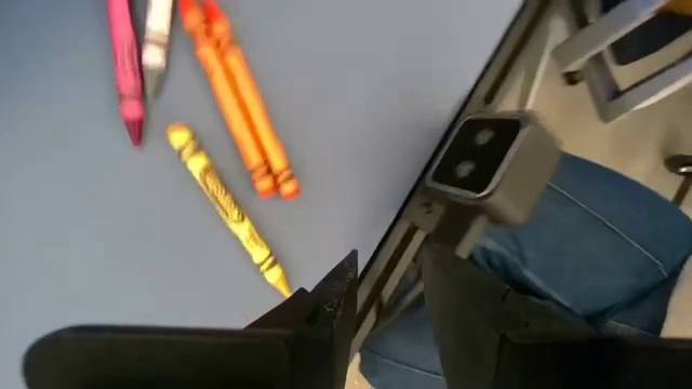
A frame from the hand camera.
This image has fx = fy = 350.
- what is distance of the point at (546, 339) to the camera
(in inches)
- 1.9 inches.
- Would the point at (421, 17) be farther from the viewpoint than the point at (62, 212)?
- Yes.
- Find the depth of the point at (89, 283). (in inches)
- 5.7 inches.
